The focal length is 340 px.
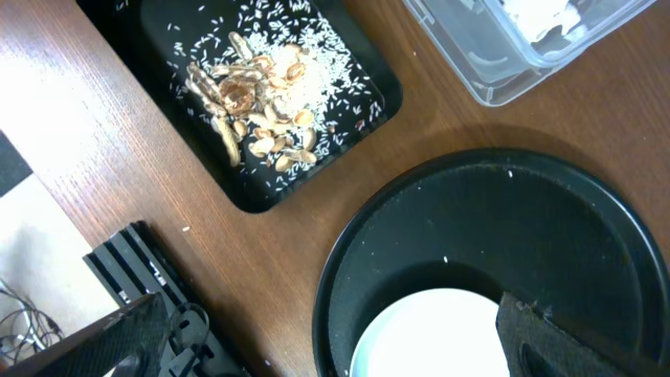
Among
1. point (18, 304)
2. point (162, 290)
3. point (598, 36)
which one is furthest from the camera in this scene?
point (18, 304)

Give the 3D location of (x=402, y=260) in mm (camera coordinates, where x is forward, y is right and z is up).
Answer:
(356, 69, -74)

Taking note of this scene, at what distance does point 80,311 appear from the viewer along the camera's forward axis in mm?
1199

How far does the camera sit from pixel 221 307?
35.9 centimetres

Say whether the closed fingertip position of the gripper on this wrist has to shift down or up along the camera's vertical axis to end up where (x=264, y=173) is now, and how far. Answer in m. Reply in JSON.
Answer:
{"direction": "up", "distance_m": 0.050}

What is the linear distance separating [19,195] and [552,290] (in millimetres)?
1565

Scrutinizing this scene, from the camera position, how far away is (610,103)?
1.159ft

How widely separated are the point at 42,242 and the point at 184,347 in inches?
48.35

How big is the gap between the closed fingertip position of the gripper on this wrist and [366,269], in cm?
26.7

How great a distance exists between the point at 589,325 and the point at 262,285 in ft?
1.160

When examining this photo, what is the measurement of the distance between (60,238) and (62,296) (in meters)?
0.212

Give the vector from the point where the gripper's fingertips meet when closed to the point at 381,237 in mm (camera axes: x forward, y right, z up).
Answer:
(259, 48, -16)

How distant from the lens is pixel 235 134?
0.342 meters

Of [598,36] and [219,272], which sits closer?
[598,36]

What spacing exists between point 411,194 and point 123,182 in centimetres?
29.9

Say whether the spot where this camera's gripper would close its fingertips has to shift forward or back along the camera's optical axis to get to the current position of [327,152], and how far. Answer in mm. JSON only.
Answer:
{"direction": "forward", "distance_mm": 253}

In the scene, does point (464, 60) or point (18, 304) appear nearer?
point (464, 60)

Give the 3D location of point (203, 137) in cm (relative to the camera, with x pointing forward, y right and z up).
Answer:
(34.4, -13.4, 5.3)

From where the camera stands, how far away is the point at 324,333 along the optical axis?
0.352 metres

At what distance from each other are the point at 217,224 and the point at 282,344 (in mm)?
145

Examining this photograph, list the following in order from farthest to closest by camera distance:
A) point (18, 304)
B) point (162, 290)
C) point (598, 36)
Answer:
point (18, 304) > point (162, 290) > point (598, 36)

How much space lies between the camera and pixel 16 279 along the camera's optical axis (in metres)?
1.194

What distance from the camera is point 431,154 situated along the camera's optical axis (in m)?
0.353

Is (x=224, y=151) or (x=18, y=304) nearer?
(x=224, y=151)

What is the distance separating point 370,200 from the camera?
1.129 feet

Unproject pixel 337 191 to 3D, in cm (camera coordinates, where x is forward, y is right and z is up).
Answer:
(35.3, 0.1, -0.1)

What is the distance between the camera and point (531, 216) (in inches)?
13.97
